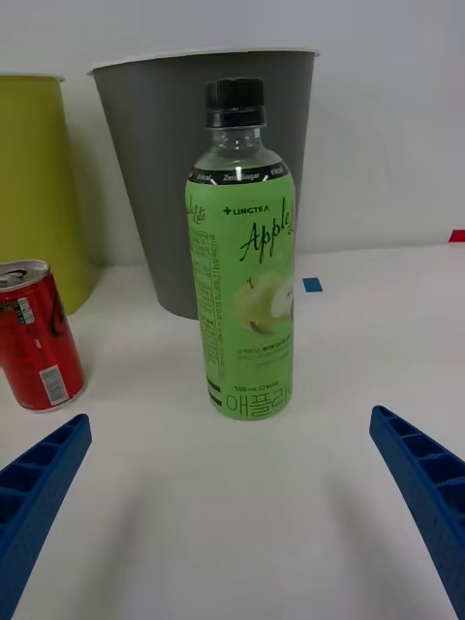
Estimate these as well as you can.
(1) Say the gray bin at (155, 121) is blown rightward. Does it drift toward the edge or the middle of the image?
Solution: the middle
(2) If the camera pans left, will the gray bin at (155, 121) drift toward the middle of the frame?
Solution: yes
